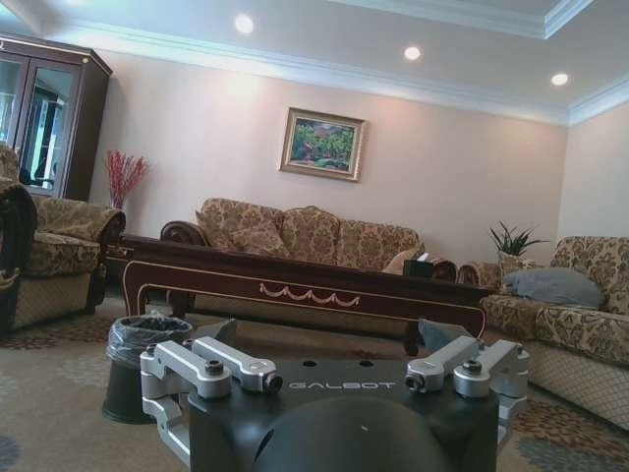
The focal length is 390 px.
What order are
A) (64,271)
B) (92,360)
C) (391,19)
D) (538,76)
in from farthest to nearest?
(538,76)
(391,19)
(64,271)
(92,360)

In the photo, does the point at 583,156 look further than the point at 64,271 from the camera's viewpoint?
Yes

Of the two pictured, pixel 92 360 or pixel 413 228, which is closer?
pixel 92 360

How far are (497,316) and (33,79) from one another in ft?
13.456

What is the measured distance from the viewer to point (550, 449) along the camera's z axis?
4.202 feet

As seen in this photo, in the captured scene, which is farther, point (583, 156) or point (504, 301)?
point (583, 156)

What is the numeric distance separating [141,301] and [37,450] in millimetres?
835

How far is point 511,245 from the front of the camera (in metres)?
3.679

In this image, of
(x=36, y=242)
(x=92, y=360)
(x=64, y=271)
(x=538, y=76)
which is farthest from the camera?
(x=538, y=76)

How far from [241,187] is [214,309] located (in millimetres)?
1417

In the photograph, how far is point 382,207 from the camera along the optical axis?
3.892 metres

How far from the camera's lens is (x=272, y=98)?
152.30 inches

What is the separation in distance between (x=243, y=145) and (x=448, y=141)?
210.3 centimetres

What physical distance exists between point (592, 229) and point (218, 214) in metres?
3.449

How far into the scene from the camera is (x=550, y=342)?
1878 millimetres

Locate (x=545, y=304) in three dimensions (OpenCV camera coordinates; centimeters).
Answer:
(128.7, 36.0, 208.3)

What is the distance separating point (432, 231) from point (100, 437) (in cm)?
347.9

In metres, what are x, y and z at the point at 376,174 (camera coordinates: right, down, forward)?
(0.678, -0.649, 3.905)

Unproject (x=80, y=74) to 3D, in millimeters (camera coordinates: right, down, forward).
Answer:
(-2005, -1434, 3327)

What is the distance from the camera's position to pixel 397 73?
12.761ft

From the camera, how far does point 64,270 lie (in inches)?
73.06

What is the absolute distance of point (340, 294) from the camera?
5.740 feet

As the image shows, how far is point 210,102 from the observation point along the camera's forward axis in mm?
3823
